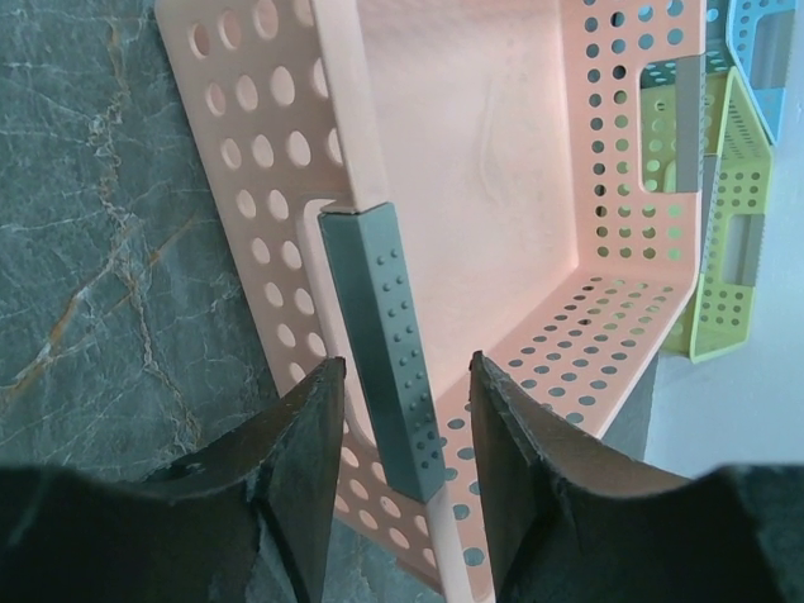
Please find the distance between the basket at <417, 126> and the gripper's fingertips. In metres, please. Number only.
0.141
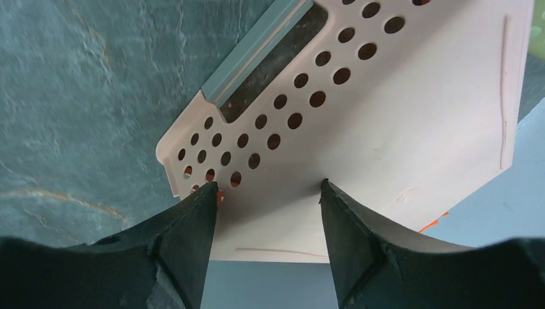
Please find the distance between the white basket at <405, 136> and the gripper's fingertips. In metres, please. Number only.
0.077
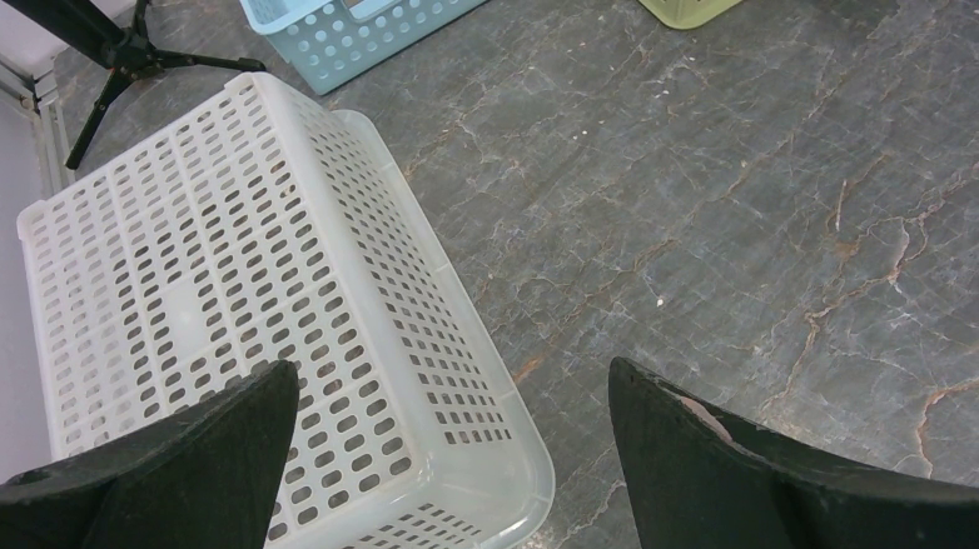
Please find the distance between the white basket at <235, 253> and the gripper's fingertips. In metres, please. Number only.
0.188
